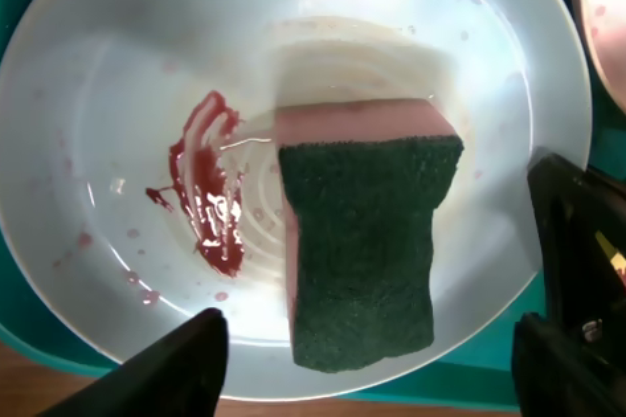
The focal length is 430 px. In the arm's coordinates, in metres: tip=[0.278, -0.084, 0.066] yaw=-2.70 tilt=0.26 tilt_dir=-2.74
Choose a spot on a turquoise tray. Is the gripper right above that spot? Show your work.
Turquoise tray: pixel (467, 381)
Spot straight below the gripper: (333, 230)
Error right in the image: about 0.074 m
Error up in the image: about -0.127 m
Image right, in the arm's axes = (cos(yaw), sin(yaw)) = (cos(-2.70), sin(-2.70)) = (-0.904, -0.427)
Image up, in the arm's axes = (-sin(yaw), cos(yaw)) = (0.427, -0.904)
Move = error right * image right + error up * image up = 0.074 * (-0.904, -0.427) + (-0.127) * (0.427, -0.904) = (-0.121, 0.083) m
Target = tip + move = (0.278, -0.084) + (-0.121, 0.083) = (0.157, -0.001) m
Length of the move = sqrt((-0.121)^2 + 0.083^2) = 0.147 m
Lined up (within 0.02 m)? 0.147 >= 0.02, so no
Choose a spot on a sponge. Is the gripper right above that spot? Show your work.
Sponge: pixel (371, 151)
Spot straight below the gripper: (333, 230)
Error right in the image: about 0.011 m
Error up in the image: about 0.026 m
Image right, in the arm's axes = (cos(yaw), sin(yaw)) = (cos(-2.70), sin(-2.70)) = (-0.904, -0.427)
Image up, in the arm's axes = (-sin(yaw), cos(yaw)) = (0.427, -0.904)
Move = error right * image right + error up * image up = 0.011 * (-0.904, -0.427) + 0.026 * (0.427, -0.904) = (0.001, -0.028) m
Target = tip + move = (0.278, -0.084) + (0.001, -0.028) = (0.279, -0.112) m
Length of the move = sqrt(0.001^2 + (-0.028)^2) = 0.028 m
Lined up (within 0.02 m)? 0.028 >= 0.02, so no
